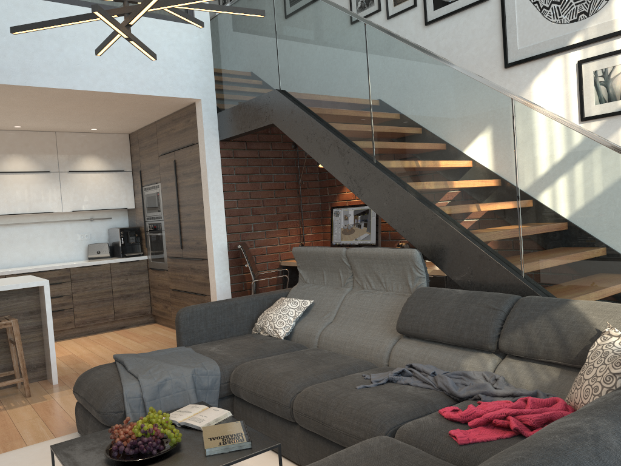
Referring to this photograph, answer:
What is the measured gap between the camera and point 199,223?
5.42 meters

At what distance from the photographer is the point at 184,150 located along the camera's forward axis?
18.2ft

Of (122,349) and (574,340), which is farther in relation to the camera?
(122,349)

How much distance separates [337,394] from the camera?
95.7 inches

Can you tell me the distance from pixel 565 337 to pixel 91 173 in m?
5.79

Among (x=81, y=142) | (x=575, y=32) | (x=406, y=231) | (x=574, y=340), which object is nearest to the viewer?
(x=574, y=340)

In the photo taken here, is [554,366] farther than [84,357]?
No

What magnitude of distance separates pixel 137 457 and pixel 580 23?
368 cm

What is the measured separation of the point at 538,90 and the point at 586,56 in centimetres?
38

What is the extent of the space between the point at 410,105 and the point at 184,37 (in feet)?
8.86

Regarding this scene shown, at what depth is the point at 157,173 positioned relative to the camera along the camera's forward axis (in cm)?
617

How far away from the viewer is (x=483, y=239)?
3.00m

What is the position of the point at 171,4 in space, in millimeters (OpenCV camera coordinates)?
(-544, -893, 2102)

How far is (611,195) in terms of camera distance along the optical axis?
2440mm

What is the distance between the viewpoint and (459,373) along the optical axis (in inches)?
99.5

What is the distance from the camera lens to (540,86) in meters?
3.87

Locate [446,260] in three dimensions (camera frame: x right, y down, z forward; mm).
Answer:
(801, 162, 3162)

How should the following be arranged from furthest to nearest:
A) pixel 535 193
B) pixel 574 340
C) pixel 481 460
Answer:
pixel 535 193 → pixel 574 340 → pixel 481 460

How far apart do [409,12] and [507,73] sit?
3.92 ft

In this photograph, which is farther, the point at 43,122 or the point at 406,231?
the point at 43,122

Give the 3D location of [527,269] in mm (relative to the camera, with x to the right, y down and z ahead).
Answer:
(1130, 191, 2802)

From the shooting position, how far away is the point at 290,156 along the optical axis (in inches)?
228

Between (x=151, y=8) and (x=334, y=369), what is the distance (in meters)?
1.91
